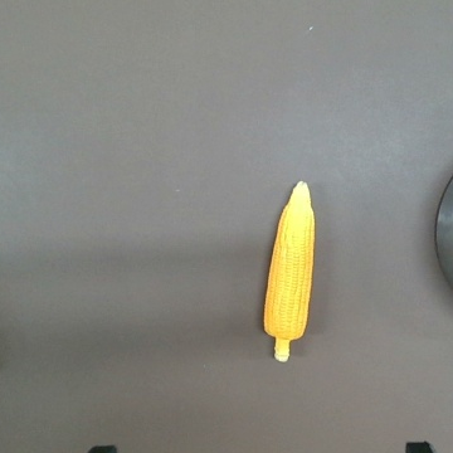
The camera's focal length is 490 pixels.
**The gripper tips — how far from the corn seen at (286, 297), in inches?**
I estimate 16 in.

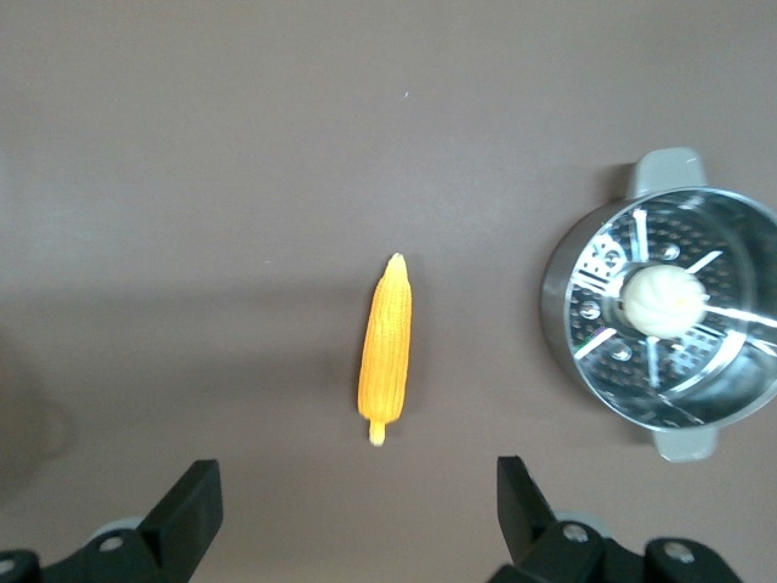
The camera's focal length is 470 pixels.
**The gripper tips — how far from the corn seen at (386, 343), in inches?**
I estimate 13 in.

